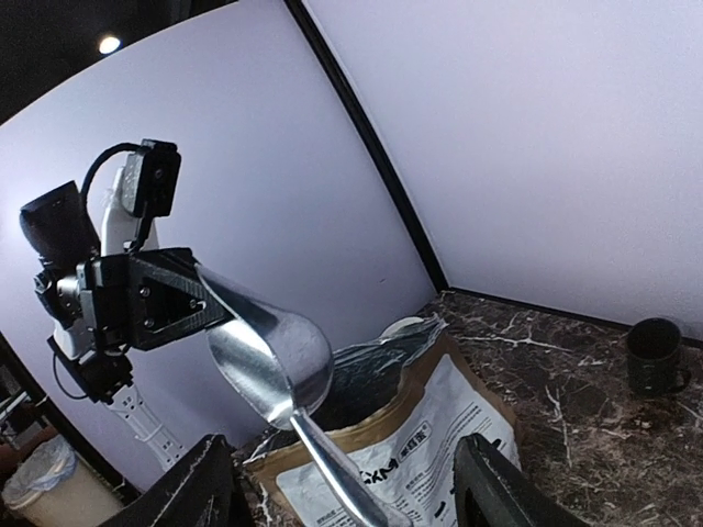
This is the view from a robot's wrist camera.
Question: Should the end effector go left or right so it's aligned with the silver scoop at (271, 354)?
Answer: left

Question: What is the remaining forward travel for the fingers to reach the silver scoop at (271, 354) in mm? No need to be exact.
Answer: 56 mm

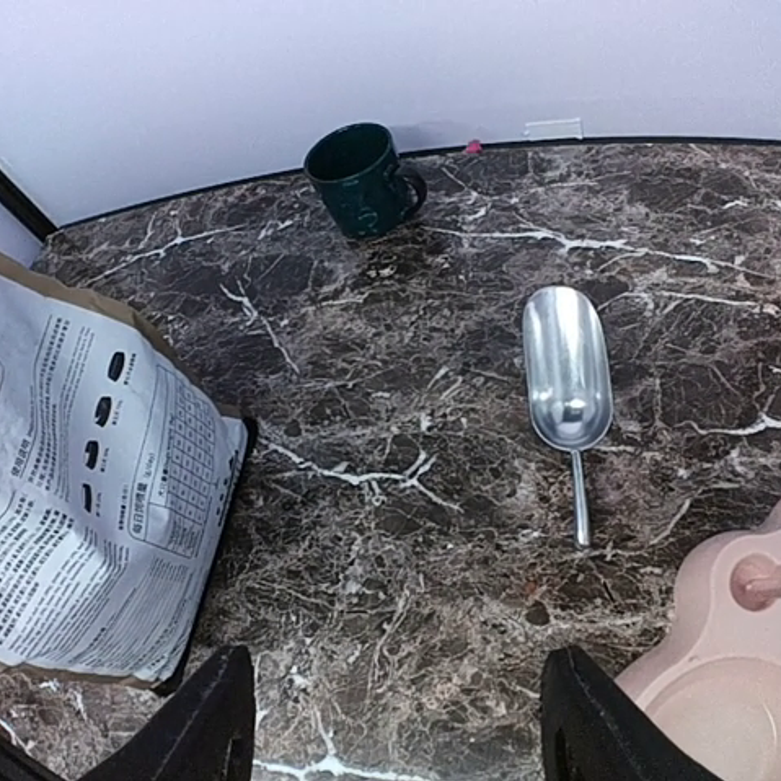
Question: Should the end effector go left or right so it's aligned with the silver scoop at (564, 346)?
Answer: right

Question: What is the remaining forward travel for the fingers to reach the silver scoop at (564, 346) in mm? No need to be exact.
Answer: 281 mm

